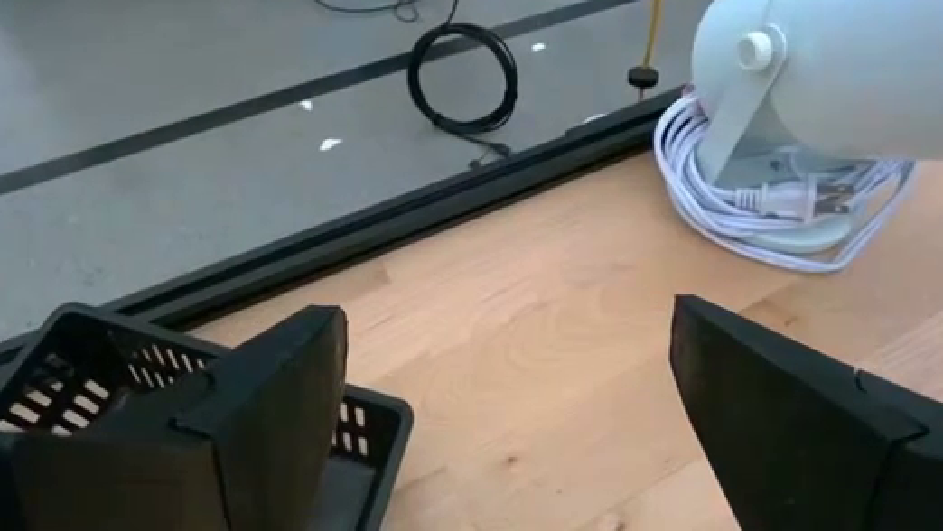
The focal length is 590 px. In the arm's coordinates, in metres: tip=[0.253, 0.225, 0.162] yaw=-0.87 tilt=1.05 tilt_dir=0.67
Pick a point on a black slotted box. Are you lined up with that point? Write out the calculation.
Black slotted box: pixel (69, 380)
Going straight down, the gripper lands at: (461, 525)
Offset right in the image ≈ -0.170 m
Offset up in the image ≈ 0.052 m
Image right, in the arm's axes = (cos(yaw), sin(yaw)) = (cos(-0.87), sin(-0.87)) = (0.645, -0.764)
Image up, in the arm's axes = (-sin(yaw), cos(yaw)) = (0.764, 0.645)
Move = offset right × image right + offset up × image up = -0.170 × (0.645, -0.764) + 0.052 × (0.764, 0.645) = (-0.070, 0.163) m
Goal = tip + move = (0.253, 0.225) + (-0.070, 0.163) = (0.183, 0.388) m
Distance to move = √((-0.070)² + 0.163²) = 0.177 m
Lined up (within 0.02 m)? 0.177 ≥ 0.02, so no
